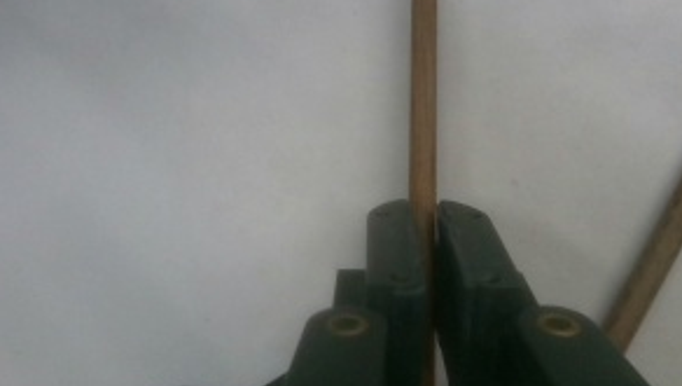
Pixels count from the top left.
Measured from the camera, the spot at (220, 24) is 13.9cm away.
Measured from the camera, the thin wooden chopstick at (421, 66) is 12.5cm away.
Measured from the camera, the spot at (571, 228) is 11.3cm away.
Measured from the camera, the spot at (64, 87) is 14.0cm away.
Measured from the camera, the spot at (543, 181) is 11.6cm away.
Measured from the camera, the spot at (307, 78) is 13.1cm away.
